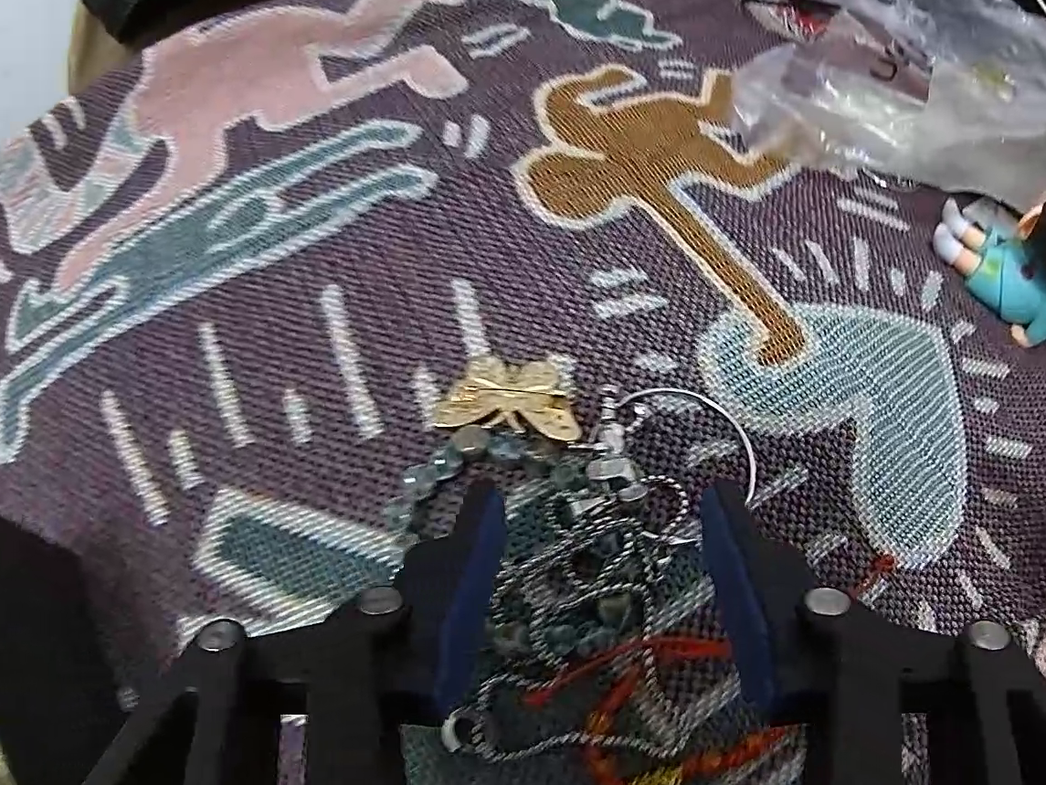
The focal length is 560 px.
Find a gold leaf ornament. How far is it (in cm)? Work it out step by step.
Location: (515, 395)
Opposite edges: (452, 388), (569, 403)
Span in the image = sqrt((569 - 452)**2 + (403 - 388)**2) = 118 px
Physical span ~ 3.4 cm
Depth = focal length * physical span / span in the image = 560 * 3.4 / 118 = 16.1 cm
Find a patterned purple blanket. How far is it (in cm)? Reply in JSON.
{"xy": [181, 333], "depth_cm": 16.0}
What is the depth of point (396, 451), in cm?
15.2
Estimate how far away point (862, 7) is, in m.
0.26
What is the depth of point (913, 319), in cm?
21.0
